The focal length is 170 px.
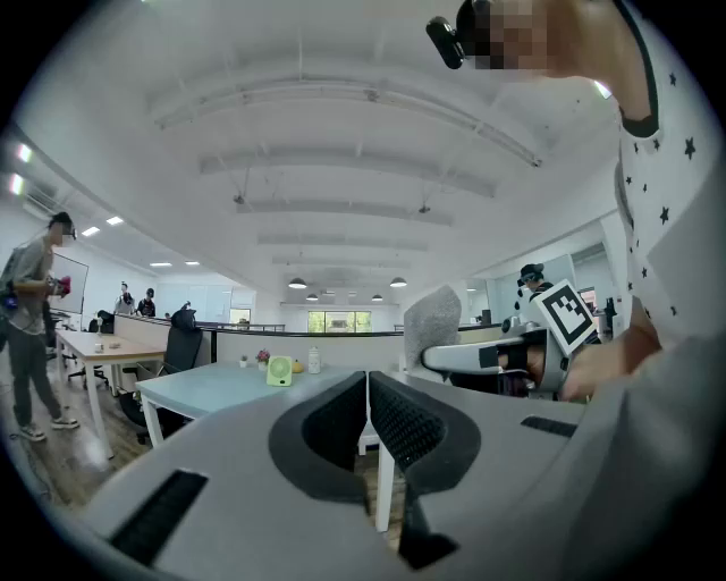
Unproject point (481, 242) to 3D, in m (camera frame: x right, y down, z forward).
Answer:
(2.836, -1.132, 3.593)

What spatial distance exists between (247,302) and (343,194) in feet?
15.487

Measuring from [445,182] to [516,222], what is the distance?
1.716 m

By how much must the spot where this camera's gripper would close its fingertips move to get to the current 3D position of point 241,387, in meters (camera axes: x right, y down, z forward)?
(-0.616, 0.434, 0.558)

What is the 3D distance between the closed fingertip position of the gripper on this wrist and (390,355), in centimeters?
133.6

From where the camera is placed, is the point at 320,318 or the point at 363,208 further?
the point at 320,318

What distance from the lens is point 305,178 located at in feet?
9.231

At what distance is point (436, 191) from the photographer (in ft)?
10.160

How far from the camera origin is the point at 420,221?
4.081 meters

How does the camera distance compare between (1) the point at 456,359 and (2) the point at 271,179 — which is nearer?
(1) the point at 456,359

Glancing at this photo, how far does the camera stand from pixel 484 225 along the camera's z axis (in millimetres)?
3433

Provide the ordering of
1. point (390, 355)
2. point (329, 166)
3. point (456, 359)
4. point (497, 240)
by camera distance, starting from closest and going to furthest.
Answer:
point (456, 359), point (390, 355), point (329, 166), point (497, 240)

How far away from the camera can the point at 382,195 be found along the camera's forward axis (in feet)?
11.235

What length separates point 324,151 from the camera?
7.322 ft

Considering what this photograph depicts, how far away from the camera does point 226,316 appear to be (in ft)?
15.550

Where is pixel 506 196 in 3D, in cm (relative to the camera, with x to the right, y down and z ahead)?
(293.7, -190.6, 267.3)

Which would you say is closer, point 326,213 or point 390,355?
point 390,355

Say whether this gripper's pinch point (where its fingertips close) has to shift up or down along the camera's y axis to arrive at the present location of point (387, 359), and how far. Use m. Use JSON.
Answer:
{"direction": "down", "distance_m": 0.518}

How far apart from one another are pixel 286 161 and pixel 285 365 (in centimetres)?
287.8

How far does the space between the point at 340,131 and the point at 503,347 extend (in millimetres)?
2948

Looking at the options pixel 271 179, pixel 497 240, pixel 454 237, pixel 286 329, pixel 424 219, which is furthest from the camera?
pixel 286 329

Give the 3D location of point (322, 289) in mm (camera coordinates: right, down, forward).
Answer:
(-1665, 39, 6743)

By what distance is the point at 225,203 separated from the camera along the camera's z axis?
2871 millimetres

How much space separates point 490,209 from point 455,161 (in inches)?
65.30

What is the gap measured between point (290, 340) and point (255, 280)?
4.685 metres

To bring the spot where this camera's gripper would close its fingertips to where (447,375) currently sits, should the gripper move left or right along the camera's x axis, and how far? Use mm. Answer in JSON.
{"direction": "right", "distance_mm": 80}

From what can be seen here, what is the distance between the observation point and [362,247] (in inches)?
212.39
